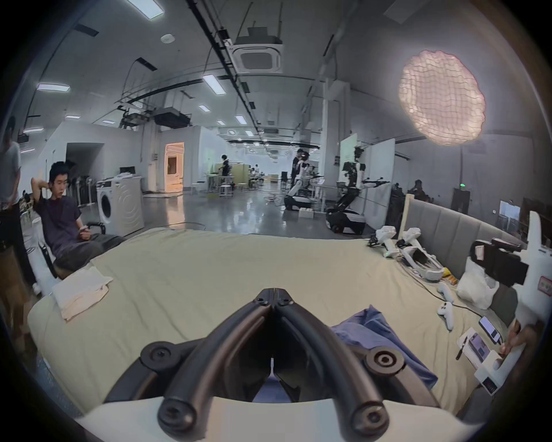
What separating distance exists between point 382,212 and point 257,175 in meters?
5.172

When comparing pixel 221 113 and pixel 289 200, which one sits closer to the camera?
pixel 289 200

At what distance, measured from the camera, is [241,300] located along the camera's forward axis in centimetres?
47.5

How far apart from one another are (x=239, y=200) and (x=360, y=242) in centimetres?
445.3

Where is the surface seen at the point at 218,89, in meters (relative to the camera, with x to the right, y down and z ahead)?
(-1.629, -3.734, 3.447)

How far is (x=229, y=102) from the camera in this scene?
17.762ft

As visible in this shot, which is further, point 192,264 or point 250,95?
point 250,95

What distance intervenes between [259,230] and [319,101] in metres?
6.158

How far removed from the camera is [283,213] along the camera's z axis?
382.8cm

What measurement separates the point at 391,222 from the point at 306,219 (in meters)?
1.898

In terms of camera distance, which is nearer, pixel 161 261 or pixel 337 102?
pixel 161 261

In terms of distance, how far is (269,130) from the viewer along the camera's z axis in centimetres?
700.2

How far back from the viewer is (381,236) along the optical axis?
35.22 inches

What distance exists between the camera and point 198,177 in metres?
5.972

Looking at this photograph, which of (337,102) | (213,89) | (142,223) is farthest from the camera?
(337,102)

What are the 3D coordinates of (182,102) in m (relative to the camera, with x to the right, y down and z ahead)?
(-3.924, -4.957, 4.868)

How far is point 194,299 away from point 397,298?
0.735 m

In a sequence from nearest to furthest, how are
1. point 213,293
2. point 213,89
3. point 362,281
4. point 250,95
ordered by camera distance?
point 213,293 < point 362,281 < point 213,89 < point 250,95

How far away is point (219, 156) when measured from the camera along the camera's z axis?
649.3cm

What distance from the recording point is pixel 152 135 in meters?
4.920

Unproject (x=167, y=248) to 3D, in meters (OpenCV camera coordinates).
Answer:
(-0.582, 0.144, 0.737)

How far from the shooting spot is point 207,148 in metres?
6.119

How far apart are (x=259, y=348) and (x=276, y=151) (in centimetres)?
721.9
